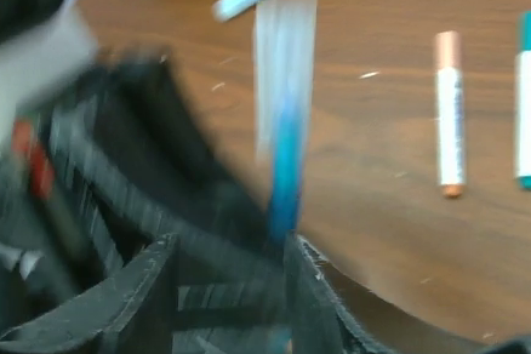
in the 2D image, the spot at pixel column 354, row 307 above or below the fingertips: below
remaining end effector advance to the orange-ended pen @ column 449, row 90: 18.8 centimetres
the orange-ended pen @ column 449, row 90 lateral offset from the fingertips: right: 15.4 centimetres
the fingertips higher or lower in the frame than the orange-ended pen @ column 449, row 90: lower
